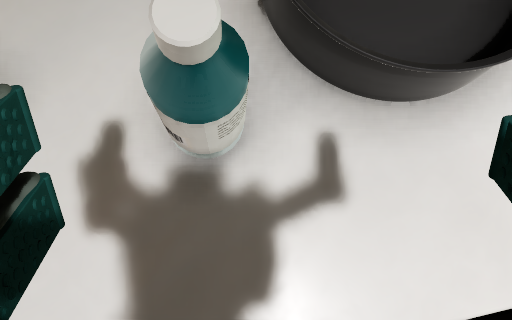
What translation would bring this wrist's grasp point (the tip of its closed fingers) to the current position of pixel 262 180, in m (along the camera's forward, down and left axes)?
(0.201, 0.016, -0.001)

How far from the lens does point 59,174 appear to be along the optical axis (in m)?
0.33

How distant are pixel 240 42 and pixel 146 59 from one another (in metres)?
0.04

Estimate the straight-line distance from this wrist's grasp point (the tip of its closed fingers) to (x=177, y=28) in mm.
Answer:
74

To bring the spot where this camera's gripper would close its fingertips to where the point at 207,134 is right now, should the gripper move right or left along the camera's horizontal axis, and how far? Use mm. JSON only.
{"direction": "left", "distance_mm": 29}

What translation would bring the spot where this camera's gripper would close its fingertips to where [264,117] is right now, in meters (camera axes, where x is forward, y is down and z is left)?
(0.209, -0.027, -0.003)

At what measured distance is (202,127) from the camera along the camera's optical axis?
0.25 meters

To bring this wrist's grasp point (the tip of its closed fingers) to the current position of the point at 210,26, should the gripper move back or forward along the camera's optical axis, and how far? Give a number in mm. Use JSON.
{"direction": "forward", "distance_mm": 49}

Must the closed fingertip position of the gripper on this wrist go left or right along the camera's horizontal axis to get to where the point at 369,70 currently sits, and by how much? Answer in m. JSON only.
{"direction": "right", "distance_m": 0.067}

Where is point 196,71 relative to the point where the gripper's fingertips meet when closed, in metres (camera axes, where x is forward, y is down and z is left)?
(0.075, -0.035, 0.028)

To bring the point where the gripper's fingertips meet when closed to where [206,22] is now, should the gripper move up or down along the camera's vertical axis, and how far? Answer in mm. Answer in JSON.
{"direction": "up", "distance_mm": 49}

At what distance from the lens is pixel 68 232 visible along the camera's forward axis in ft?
1.05

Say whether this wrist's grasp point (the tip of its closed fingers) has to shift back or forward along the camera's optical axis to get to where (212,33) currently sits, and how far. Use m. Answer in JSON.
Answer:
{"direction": "forward", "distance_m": 0.049}

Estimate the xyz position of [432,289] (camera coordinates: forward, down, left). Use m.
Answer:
(0.326, 0.086, -0.117)

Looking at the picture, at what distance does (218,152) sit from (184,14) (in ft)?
0.48

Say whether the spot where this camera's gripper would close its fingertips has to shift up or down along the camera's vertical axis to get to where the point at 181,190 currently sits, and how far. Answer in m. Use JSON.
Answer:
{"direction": "down", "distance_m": 0.023}

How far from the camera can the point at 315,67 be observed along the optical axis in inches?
13.27

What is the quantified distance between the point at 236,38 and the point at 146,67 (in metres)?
0.04

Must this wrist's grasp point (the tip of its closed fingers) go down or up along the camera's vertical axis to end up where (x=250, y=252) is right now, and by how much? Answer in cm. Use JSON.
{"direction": "down", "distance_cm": 6.3}

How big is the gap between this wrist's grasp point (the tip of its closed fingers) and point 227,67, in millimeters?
94
